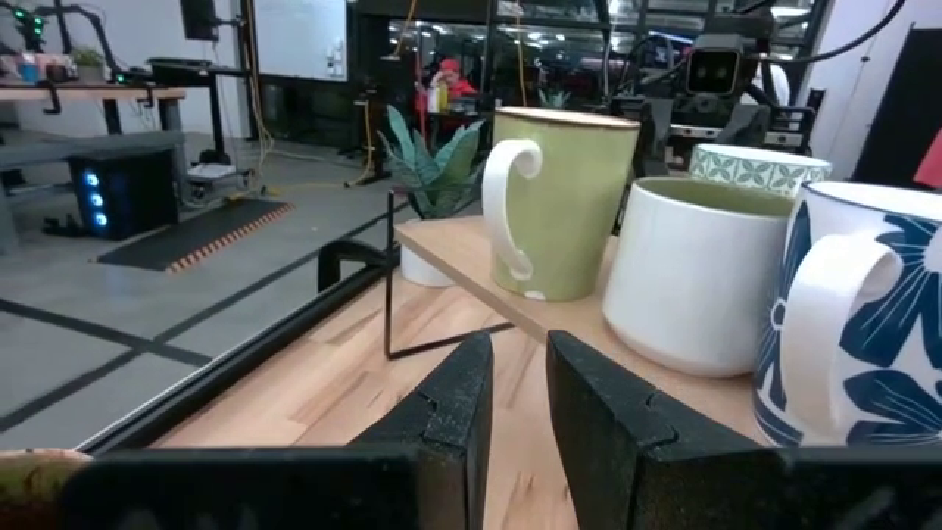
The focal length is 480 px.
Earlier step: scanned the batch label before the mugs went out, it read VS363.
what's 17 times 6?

102

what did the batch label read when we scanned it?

VS363

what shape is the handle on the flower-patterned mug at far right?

curved loop

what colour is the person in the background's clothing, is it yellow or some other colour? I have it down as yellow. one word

Red

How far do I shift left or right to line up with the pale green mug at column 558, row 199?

41 mm to the right

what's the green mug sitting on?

a raised wooden shelf

